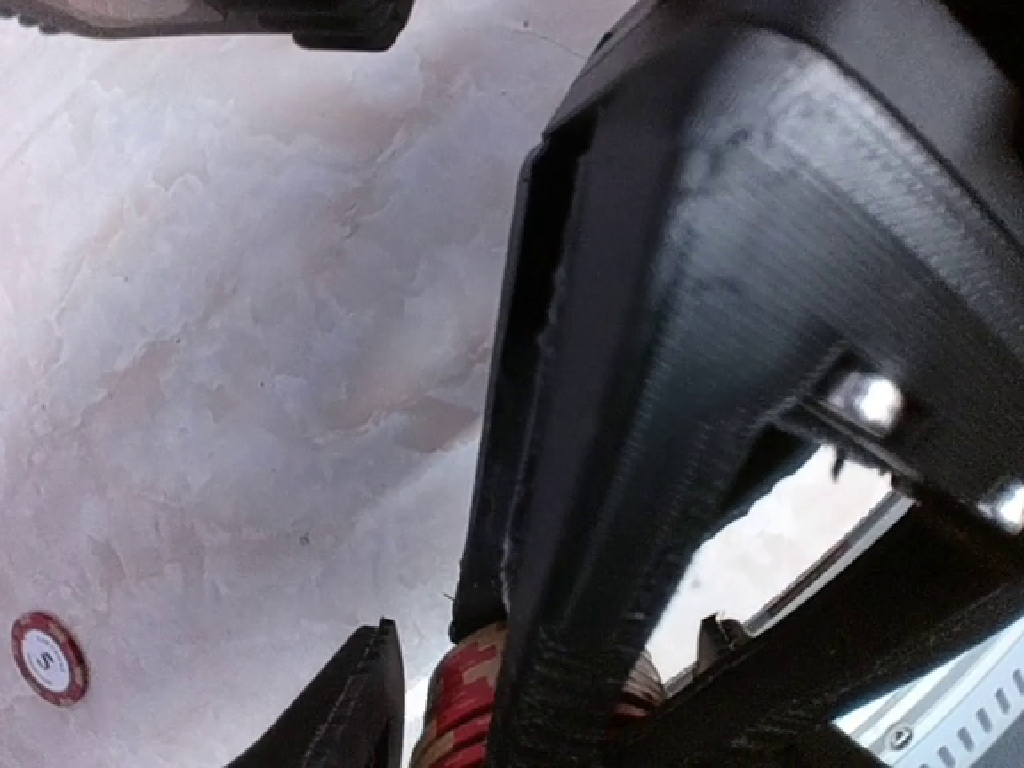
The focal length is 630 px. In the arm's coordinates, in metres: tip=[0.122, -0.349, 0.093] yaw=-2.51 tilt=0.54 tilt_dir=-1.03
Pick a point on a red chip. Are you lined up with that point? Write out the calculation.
Red chip: pixel (47, 653)
Spot straight below the gripper: (530, 538)
Error right in the picture: about -0.189 m
Error up in the picture: about -0.059 m
Picture right, in the arm's axes = (cos(yaw), sin(yaw)) = (cos(-2.51), sin(-2.51)) = (-0.807, -0.590)
Picture up, in the arm's axes = (-sin(yaw), cos(yaw)) = (0.590, -0.807)
Move = error right * picture right + error up * picture up = -0.189 * (-0.807, -0.590) + (-0.059) * (0.590, -0.807) = (0.118, 0.159) m
Target = tip + move = (0.122, -0.349) + (0.118, 0.159) = (0.240, -0.190) m
Distance to move = sqrt(0.118^2 + 0.159^2) = 0.198 m
Lined up (within 0.02 m)? 0.198 >= 0.02, so no
